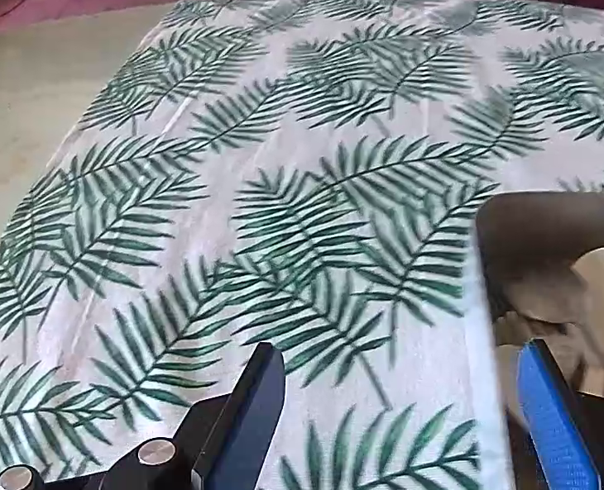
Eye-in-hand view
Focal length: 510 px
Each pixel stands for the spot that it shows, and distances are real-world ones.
Input: What's the length of the vector from pixel 65,216 to pixel 472,124? Answer in a sentence.
Output: It's about 309 mm.
Input: How long would a straight line from pixel 305,42 to pixel 255,282 be? Tell me briefly.
Output: Straight line: 300 mm.
Input: pixel 255,282 vs pixel 65,216, which is further away
Tell me briefly.
Output: Probably pixel 65,216.
Input: For this image, determine the depth of pixel 305,42. Answer in a sentence.
Output: I'd estimate 482 mm.
Input: Estimate how far from the lens pixel 211,138 is. Answer in a sentence.
Output: That's 380 mm.
Input: What's the distance from my viewpoint to pixel 472,124? Tell me briefly.
Output: Roughly 363 mm.
Input: Tell me how far into the scene pixel 322,378 sits, measured from the camera. Answer in a sentence.
Output: That's 237 mm.
